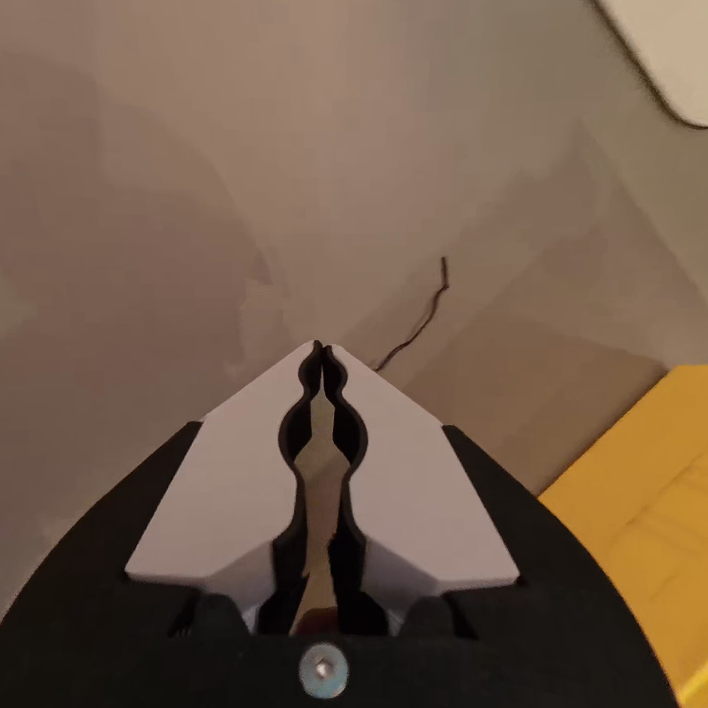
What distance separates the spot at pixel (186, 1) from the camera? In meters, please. 0.172 m
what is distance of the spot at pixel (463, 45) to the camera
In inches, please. 7.7 in
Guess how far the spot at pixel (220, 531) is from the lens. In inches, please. 2.6 in
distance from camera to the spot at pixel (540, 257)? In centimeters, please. 20.9 cm
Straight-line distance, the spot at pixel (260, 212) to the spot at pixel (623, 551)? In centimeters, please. 19.4 cm
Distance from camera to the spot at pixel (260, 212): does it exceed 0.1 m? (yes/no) yes
